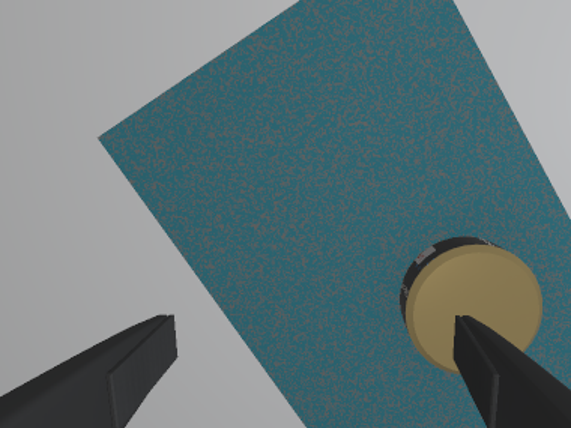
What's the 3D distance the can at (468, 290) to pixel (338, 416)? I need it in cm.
The distance is about 13.7 centimetres.
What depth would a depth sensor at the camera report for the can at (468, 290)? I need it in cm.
It's about 23.0 centimetres away.
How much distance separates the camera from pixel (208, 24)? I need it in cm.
Estimated at 26.7 centimetres.
